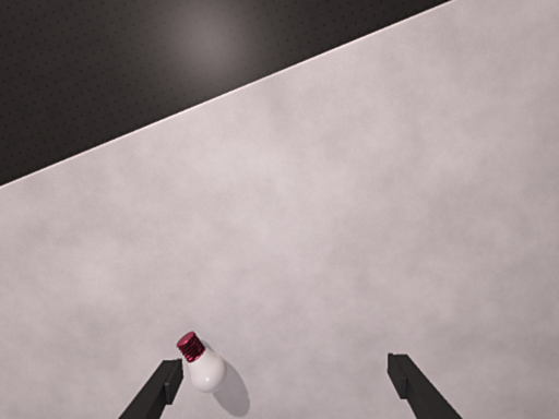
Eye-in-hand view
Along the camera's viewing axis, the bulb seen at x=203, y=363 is 235 millimeters out.
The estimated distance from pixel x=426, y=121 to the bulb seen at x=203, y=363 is 251 millimeters.
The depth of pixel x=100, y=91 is 925 millimeters.
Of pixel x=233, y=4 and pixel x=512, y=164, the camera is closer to pixel x=512, y=164.
